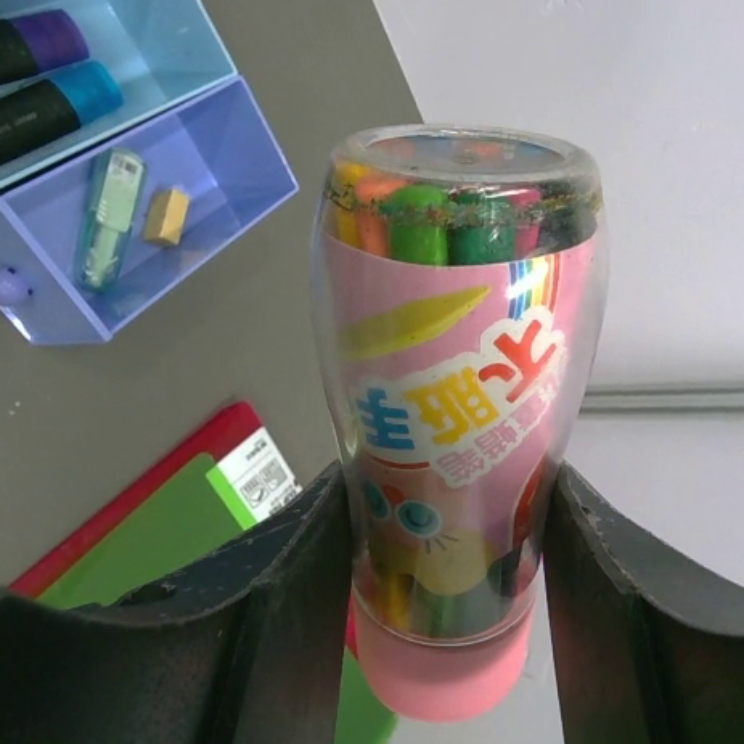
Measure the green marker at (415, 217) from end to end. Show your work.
Physical size ≈ 1.0 cm
Endpoints: (414, 262), (416, 183)
Apparent size = √((416 - 414)² + (262 - 183)²) = 79 px
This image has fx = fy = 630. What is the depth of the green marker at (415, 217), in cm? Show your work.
Distance = focal length · physical size / apparent size = 630 · 1.0 / 79 = 8.0 cm
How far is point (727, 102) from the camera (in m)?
0.520
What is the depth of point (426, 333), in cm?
8.8
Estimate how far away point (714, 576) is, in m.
0.082
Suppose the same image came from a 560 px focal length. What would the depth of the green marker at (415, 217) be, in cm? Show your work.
Distance = focal length · physical size / apparent size = 560 · 1.0 / 79 = 7.1 cm
